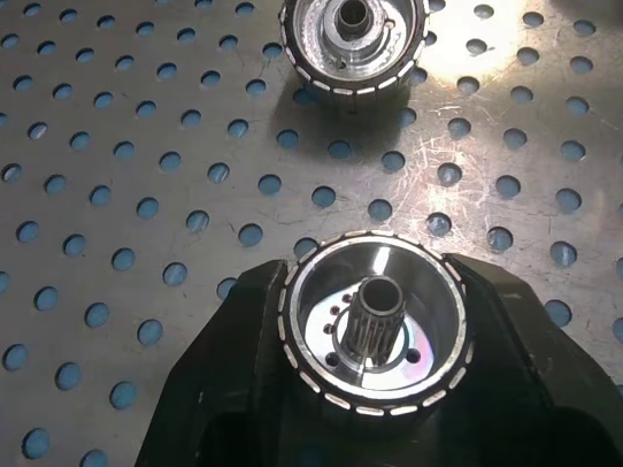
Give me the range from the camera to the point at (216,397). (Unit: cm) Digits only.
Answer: 6.4
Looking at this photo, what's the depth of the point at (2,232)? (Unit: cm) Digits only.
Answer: 12.9
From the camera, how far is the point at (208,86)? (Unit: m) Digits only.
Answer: 0.143
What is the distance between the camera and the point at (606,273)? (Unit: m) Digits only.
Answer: 0.108
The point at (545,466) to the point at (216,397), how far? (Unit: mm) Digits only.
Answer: 49
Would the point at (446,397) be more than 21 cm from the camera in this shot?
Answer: No
